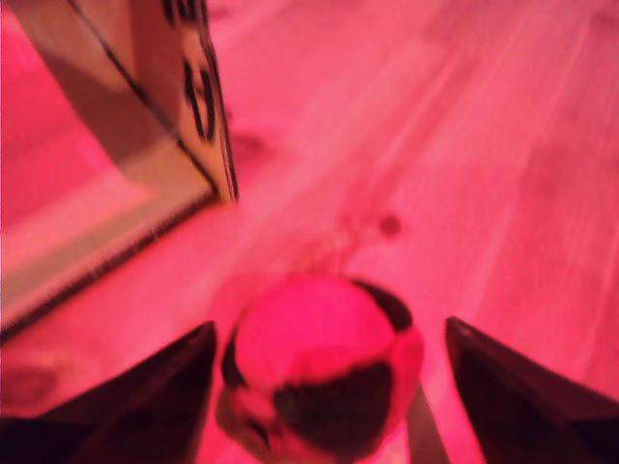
Say the depth of point x=568, y=89. Measure in mm. Roughly is fine. Just the number.
=> 253
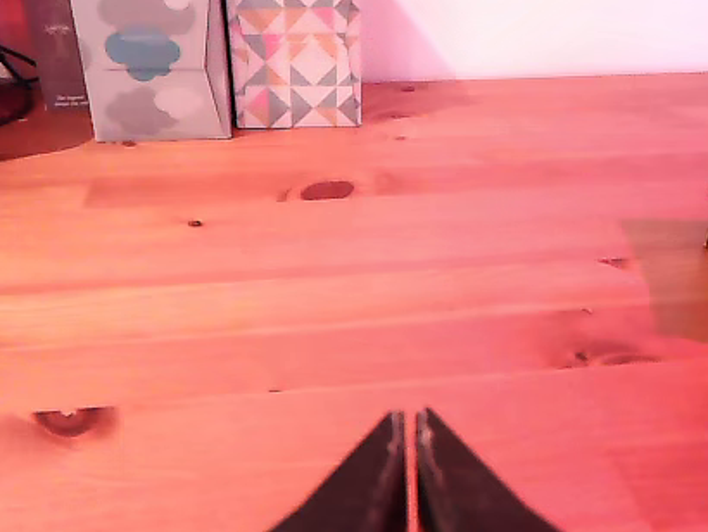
Say the depth of point x=468, y=320. Measure in mm. Roughly is fine. Just the number.
=> 389
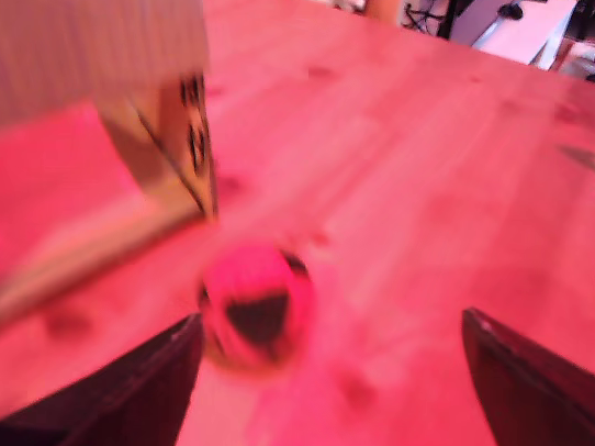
Say the depth of point x=320, y=283. Measure in mm. Roughly is fine. Just the number.
=> 286
